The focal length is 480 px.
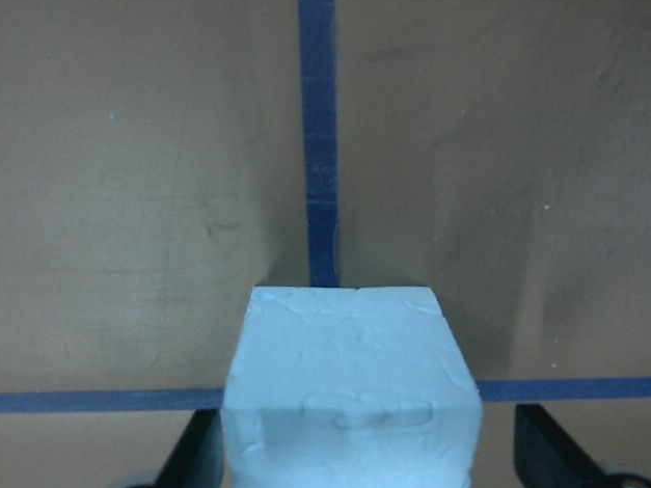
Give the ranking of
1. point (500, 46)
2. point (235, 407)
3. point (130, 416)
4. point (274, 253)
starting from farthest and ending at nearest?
point (130, 416) → point (274, 253) → point (500, 46) → point (235, 407)

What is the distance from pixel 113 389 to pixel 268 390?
3.79 inches

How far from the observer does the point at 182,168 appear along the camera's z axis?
0.494 ft

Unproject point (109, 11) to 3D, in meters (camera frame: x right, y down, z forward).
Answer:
(-0.060, -0.064, 0.134)

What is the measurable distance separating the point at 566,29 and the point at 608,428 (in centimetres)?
15.2

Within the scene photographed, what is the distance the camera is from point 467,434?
0.113 meters

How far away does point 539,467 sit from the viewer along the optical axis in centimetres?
12.8

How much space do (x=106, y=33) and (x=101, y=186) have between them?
45mm

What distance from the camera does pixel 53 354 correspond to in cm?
17.7

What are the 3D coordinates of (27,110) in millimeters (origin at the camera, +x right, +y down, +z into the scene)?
(-89, -40, 144)

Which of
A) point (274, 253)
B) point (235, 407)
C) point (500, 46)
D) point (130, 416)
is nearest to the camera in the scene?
point (235, 407)

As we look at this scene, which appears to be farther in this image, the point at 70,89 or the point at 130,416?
the point at 130,416

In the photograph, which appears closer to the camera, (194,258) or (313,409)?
(313,409)

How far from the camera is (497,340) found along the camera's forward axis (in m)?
0.175

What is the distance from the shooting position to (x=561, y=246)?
0.161 m

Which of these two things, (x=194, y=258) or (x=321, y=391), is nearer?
(x=321, y=391)

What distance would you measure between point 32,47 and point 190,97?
0.150 feet

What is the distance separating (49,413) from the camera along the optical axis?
0.188m

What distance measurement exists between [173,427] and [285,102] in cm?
13.2

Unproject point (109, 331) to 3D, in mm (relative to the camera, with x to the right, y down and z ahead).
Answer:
(-77, 31, 173)

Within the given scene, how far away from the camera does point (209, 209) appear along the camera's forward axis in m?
0.156

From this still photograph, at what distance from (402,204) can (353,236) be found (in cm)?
1.9

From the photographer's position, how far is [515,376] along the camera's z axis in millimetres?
181
